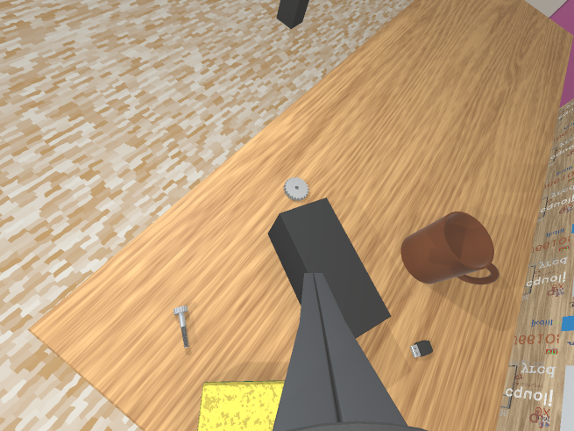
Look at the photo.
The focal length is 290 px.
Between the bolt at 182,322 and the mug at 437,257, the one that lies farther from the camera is the mug.
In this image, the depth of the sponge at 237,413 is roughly 269 millimeters.
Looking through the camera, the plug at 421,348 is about 378 millimeters away.
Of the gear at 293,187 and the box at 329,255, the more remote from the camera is the gear.
